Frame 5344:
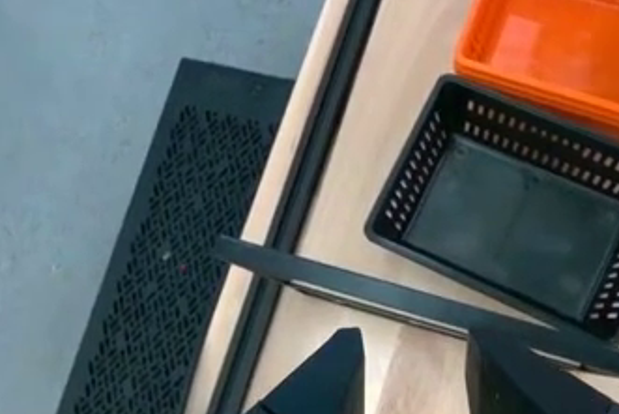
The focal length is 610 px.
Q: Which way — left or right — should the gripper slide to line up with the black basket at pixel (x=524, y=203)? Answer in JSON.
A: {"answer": "right"}
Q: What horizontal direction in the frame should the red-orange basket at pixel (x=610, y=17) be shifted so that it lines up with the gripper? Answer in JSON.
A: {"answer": "left"}
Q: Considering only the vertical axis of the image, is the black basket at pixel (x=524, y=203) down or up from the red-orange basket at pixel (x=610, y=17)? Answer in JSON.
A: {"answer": "down"}
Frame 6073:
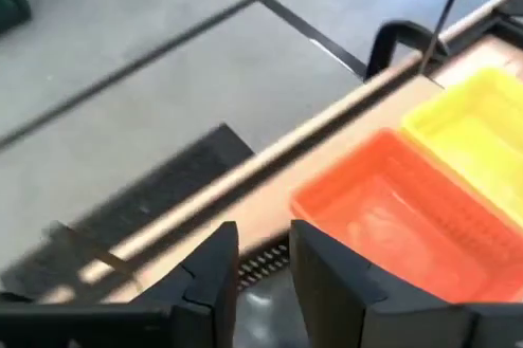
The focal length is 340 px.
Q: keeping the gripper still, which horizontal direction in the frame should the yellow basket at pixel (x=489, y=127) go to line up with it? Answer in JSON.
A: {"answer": "left"}
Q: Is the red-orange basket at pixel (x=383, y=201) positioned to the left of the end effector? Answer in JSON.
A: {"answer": false}
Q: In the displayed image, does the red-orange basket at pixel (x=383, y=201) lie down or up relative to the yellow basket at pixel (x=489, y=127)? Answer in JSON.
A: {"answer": "down"}
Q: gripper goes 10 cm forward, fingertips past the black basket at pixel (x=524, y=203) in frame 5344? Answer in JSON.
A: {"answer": false}
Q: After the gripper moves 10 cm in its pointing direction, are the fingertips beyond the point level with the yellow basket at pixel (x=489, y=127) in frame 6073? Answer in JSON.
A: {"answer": false}
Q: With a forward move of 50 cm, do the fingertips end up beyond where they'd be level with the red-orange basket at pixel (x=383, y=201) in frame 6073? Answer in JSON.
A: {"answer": true}
